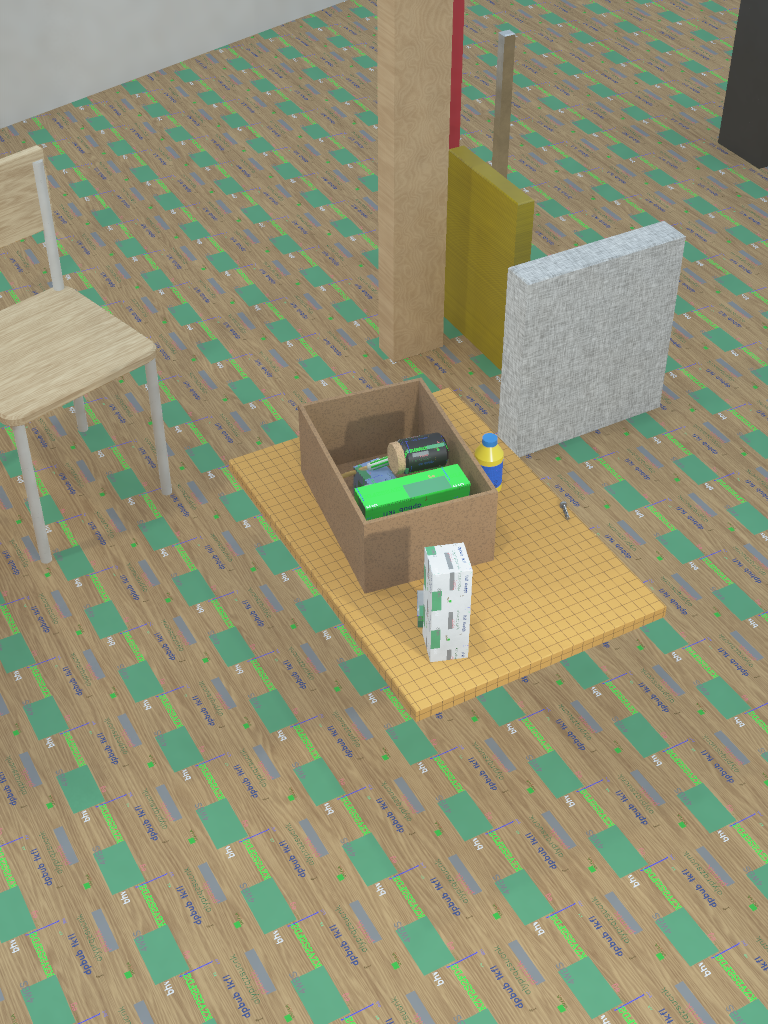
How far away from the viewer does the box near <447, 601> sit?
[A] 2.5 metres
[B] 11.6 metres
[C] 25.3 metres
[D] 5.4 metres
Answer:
A
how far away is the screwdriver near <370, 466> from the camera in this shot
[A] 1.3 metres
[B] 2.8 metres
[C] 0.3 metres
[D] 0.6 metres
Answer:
B
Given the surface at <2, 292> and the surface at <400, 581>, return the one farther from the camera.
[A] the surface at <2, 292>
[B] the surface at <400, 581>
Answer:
A
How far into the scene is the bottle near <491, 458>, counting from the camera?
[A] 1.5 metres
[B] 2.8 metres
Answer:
B
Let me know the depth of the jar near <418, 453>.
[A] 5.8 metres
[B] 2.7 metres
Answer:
B
